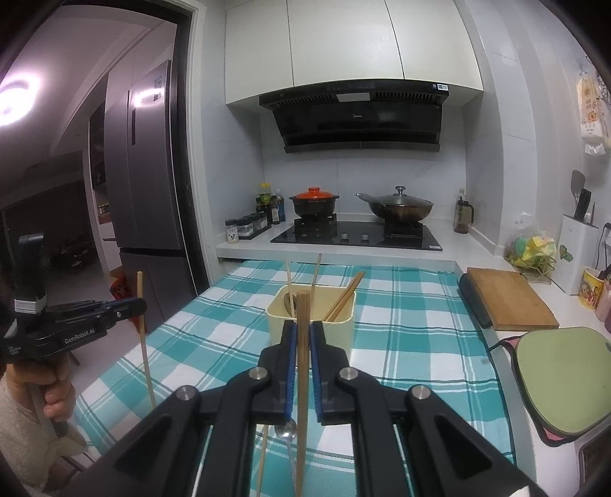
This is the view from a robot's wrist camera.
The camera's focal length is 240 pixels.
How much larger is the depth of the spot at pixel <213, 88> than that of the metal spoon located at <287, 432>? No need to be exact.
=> About 0.55 meters.
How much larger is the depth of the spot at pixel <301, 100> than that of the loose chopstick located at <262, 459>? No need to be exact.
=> About 0.67 meters.
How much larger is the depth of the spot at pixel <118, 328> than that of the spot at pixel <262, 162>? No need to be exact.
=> About 0.29 meters.
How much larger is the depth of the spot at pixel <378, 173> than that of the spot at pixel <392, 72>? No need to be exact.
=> About 0.53 meters.
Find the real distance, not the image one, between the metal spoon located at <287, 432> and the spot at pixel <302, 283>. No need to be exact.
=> About 0.52 meters.
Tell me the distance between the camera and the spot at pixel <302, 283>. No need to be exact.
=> About 0.78 meters.
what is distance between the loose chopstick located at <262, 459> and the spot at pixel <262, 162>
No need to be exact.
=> About 1.47 meters.
